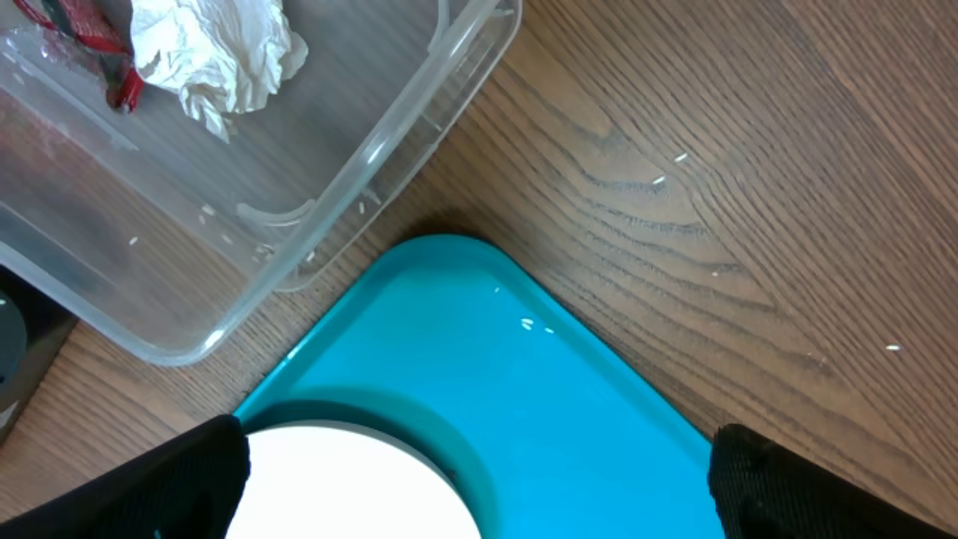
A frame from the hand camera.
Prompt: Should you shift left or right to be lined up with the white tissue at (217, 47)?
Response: To bring the tool in line with the white tissue at (217, 47), nudge it left.

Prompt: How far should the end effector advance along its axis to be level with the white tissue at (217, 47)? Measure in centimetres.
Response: For the fingertips to be even with the white tissue at (217, 47), the arm must advance 13.4 cm.

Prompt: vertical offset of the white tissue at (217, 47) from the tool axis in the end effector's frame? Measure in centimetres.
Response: For the arm to point straight at the white tissue at (217, 47), its up/down shift in the gripper's frame is 6.8 cm up.

